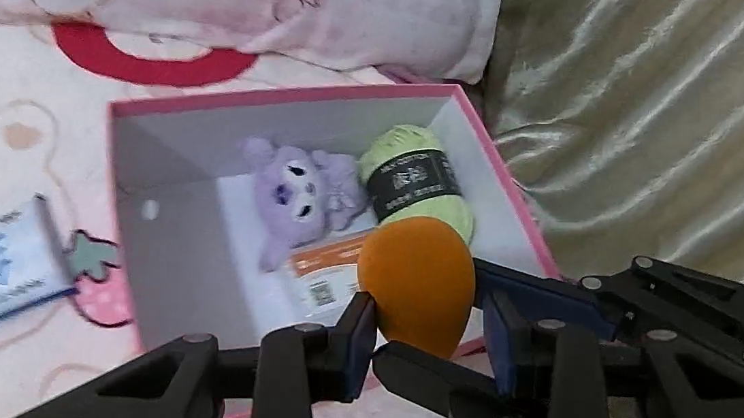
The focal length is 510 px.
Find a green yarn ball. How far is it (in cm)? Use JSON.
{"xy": [404, 139], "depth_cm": 41.4}
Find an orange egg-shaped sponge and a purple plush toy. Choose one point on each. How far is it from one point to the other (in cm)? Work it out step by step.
Orange egg-shaped sponge: pixel (415, 265), depth ~ 14.4 cm
Purple plush toy: pixel (305, 194), depth ~ 38.5 cm
Gap in the image plane ~ 9.1 cm
Depth gap = 38.5 - 14.4 = 24.1 cm
Total distance = sqrt(gap in the image plane**2 + depth gap**2) = sqrt(9.1**2 + 24.1**2) = 25.8 cm
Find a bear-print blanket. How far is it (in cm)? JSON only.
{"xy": [26, 120], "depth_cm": 32.8}
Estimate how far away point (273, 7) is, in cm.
44.4
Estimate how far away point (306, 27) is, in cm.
46.9
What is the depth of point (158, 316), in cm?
31.9
